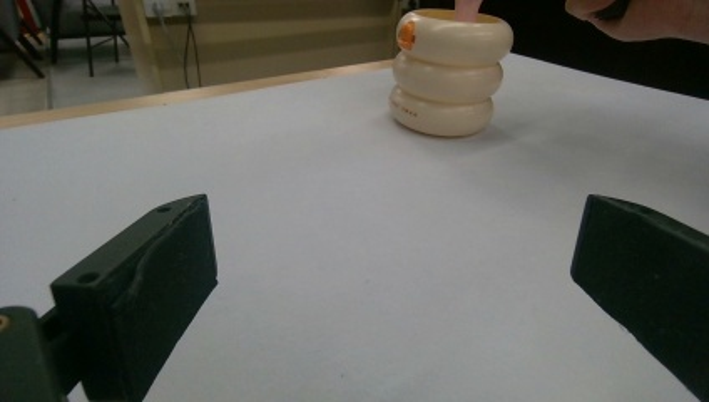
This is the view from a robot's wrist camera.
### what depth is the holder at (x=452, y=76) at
30.8 centimetres.

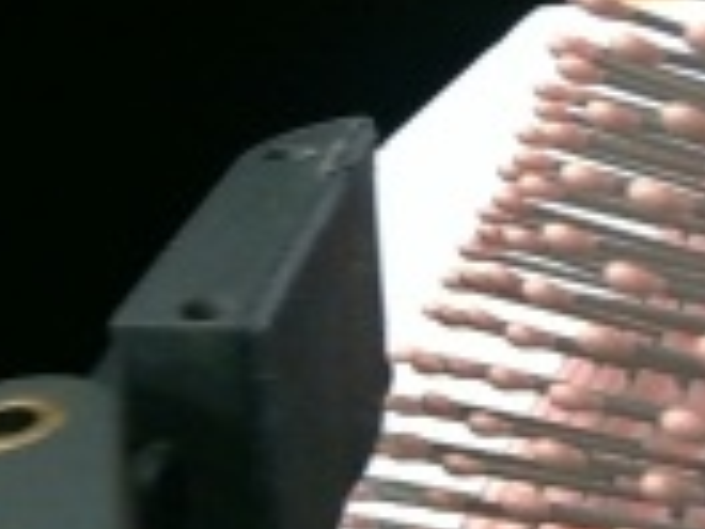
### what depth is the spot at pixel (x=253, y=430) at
8.1 centimetres.

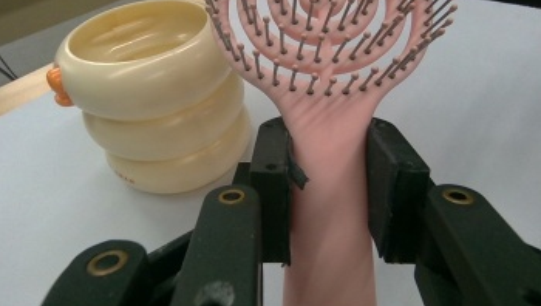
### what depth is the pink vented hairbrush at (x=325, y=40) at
8.7 centimetres.

